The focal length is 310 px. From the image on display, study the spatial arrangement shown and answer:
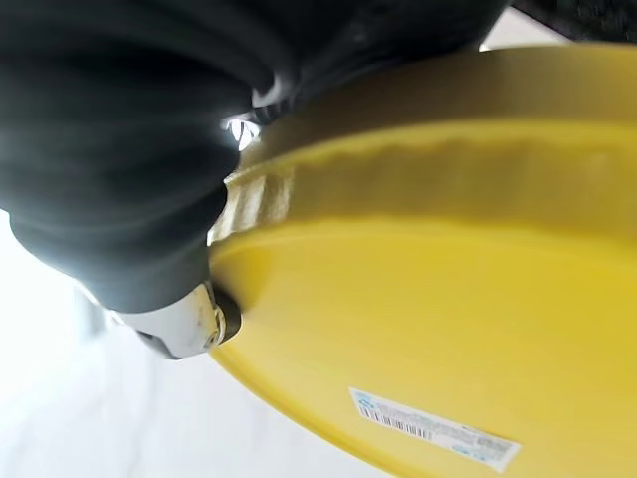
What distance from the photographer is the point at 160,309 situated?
0.080 metres

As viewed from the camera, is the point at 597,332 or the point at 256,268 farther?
the point at 256,268

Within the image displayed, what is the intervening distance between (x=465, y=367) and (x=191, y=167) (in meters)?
0.098

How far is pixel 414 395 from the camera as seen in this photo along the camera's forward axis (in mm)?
127

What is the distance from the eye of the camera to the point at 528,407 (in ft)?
0.338

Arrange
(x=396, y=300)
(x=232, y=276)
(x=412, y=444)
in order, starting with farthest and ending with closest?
(x=412, y=444) → (x=232, y=276) → (x=396, y=300)

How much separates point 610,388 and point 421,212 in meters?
0.080

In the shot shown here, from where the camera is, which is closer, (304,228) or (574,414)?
(304,228)

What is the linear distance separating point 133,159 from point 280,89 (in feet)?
0.124

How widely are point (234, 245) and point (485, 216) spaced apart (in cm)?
5.6

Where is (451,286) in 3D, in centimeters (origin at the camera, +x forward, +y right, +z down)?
(7.6, 3.6, 0.7)

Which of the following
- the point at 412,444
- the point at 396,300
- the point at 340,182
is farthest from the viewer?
the point at 412,444

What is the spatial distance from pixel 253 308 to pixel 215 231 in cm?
4.6

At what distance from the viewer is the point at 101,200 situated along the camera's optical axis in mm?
51

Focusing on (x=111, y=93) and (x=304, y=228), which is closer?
(x=111, y=93)

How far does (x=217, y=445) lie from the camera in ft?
1.982

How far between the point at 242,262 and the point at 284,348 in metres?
0.058

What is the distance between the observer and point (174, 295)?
0.079 m

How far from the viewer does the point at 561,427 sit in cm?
10.4

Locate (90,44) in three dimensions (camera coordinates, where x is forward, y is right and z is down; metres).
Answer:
(0.038, -0.026, -0.026)

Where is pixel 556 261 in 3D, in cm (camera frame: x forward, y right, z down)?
(6.1, 4.9, 0.1)

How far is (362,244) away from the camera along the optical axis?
2.86 inches

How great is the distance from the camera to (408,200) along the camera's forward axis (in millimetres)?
54
